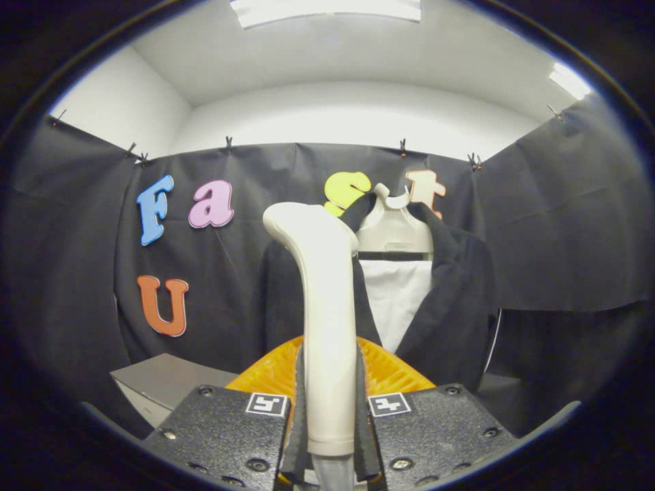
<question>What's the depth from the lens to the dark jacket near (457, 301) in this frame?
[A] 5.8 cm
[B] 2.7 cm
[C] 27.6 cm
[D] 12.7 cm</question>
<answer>[C] 27.6 cm</answer>
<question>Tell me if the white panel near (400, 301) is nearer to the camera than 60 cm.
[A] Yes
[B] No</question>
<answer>[A] Yes</answer>
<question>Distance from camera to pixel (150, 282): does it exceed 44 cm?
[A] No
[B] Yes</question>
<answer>[B] Yes</answer>
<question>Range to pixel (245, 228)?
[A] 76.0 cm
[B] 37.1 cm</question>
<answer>[A] 76.0 cm</answer>
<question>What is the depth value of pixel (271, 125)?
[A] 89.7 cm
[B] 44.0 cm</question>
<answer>[A] 89.7 cm</answer>
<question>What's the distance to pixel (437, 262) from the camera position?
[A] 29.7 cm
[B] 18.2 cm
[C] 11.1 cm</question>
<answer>[A] 29.7 cm</answer>
